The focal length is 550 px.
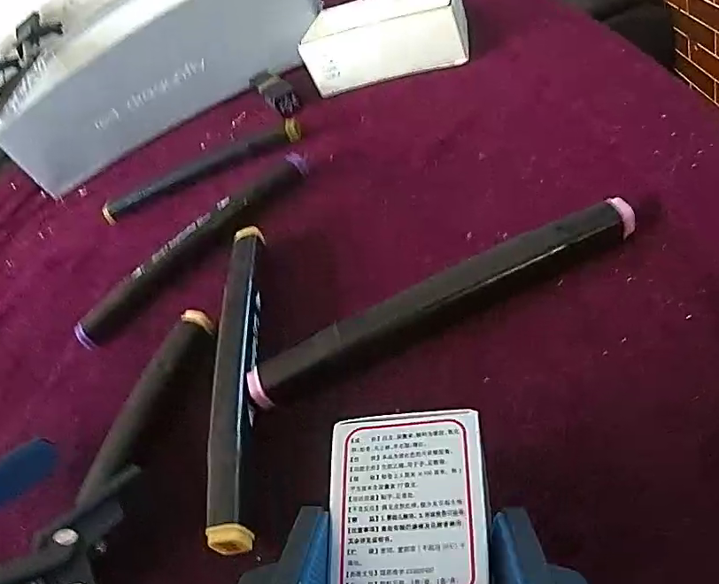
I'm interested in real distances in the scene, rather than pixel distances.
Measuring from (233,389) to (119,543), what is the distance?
2.84 inches

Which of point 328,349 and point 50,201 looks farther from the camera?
point 50,201

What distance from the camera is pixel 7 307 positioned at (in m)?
0.351

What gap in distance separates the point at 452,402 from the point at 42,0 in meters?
1.823

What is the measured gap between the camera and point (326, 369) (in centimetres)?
17.7

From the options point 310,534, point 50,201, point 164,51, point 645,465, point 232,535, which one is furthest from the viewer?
point 50,201

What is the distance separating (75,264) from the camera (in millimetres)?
337

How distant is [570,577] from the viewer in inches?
3.25

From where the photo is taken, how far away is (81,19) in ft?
4.505

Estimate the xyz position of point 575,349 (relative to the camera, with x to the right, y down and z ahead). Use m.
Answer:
(0.064, 0.016, 0.155)

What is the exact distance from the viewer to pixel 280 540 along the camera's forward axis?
0.149 metres

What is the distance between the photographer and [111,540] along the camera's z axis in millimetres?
171

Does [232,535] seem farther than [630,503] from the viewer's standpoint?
Yes

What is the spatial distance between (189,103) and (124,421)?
0.984 ft

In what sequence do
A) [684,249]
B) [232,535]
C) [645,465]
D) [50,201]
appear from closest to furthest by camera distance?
1. [645,465]
2. [232,535]
3. [684,249]
4. [50,201]

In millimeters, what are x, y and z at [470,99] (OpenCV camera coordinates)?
(57, -106, 281)

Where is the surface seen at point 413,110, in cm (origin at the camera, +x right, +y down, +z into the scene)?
(2.8, -10.2, 29.3)

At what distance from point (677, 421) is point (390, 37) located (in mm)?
275

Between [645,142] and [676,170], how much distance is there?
0.91 inches

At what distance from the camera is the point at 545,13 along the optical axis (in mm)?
327

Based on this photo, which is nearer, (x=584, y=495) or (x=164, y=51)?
(x=584, y=495)

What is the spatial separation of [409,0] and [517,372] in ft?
0.883

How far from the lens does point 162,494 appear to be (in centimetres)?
17.7
